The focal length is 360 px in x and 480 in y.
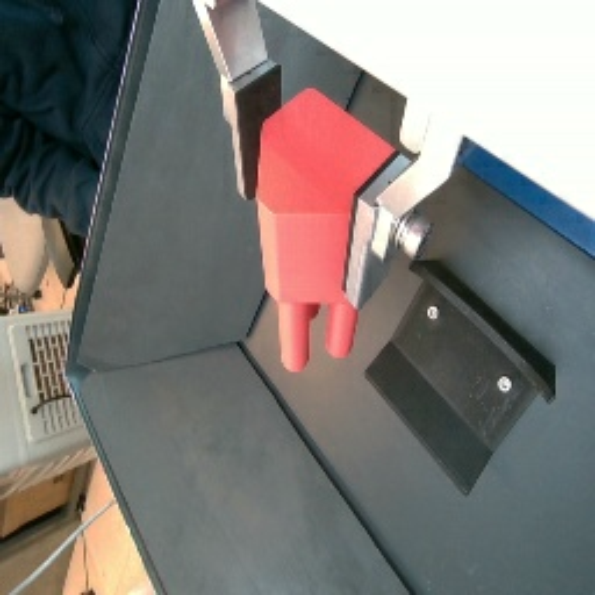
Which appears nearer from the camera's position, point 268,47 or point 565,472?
point 565,472

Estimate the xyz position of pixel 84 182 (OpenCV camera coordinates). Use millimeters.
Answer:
(-381, -160, 666)

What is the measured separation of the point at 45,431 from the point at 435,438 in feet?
3.54

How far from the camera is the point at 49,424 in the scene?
1.02 metres

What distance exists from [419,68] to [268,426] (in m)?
0.42

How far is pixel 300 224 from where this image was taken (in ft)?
0.39

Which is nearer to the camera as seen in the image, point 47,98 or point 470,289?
point 470,289

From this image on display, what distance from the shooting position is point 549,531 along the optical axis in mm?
308

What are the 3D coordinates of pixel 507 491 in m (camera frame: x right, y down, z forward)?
(0.197, 0.132, 0.326)

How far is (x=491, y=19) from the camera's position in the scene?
0.207ft

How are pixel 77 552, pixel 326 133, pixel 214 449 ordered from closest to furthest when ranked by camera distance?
pixel 326 133, pixel 214 449, pixel 77 552

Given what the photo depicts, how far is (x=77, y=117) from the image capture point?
661 mm

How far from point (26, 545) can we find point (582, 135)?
9.997ft

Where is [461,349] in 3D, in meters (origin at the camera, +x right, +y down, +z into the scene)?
(0.159, 0.037, 0.336)

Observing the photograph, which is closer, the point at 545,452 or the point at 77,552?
the point at 545,452

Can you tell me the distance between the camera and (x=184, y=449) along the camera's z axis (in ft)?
1.50

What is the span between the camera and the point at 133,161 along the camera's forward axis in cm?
40.9

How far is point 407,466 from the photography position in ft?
1.25

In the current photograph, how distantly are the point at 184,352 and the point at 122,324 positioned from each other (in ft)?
0.29

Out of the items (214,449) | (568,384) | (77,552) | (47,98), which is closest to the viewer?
(568,384)

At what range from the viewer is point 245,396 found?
47.8 centimetres

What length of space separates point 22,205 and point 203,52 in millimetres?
543

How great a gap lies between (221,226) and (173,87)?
0.410 feet
